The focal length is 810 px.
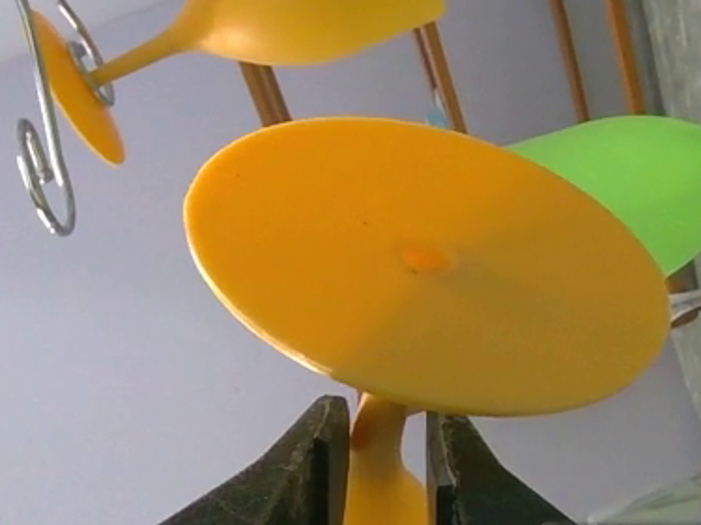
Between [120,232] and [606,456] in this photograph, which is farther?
[120,232]

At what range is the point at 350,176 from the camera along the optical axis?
13.8cm

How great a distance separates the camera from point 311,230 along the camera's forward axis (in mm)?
127

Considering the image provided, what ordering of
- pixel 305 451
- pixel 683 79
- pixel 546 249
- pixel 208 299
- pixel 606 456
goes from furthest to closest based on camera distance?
pixel 208 299 → pixel 606 456 → pixel 683 79 → pixel 546 249 → pixel 305 451

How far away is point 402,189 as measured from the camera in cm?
13.8

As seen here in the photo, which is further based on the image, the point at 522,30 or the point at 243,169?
the point at 522,30

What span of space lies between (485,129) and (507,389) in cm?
74.8

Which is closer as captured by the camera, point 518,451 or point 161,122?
point 518,451

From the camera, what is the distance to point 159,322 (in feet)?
3.03

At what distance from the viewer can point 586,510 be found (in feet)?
2.70

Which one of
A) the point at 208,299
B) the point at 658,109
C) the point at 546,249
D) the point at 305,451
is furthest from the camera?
the point at 208,299

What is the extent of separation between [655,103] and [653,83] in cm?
1.6

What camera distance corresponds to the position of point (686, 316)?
2.244 feet

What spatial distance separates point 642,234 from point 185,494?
704 millimetres

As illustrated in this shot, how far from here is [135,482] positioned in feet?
2.98

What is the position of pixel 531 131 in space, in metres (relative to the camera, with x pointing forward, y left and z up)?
(0.825, -0.187, 0.133)

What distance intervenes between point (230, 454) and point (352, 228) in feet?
2.65

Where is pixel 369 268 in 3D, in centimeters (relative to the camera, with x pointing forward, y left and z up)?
(12.3, -0.3, -0.1)

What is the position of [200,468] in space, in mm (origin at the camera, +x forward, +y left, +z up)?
(900, 163, -227)

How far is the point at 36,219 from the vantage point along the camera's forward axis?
959 mm

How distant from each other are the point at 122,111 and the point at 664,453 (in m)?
0.71

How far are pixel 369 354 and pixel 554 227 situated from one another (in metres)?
0.04

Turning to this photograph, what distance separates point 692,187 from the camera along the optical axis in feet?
1.07
